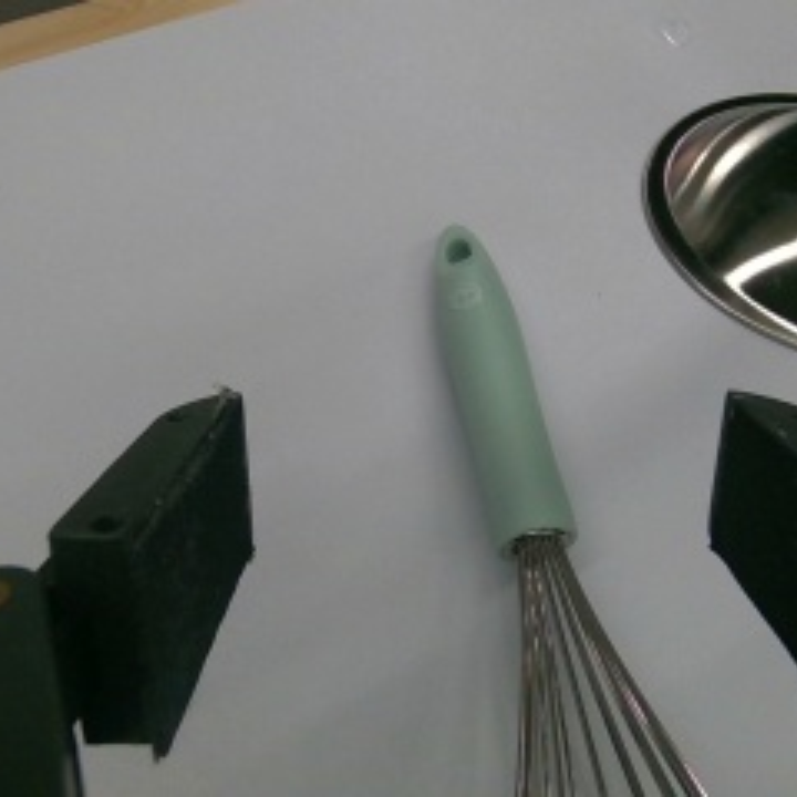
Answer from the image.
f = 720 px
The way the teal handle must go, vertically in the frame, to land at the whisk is down.
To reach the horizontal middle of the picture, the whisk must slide left.
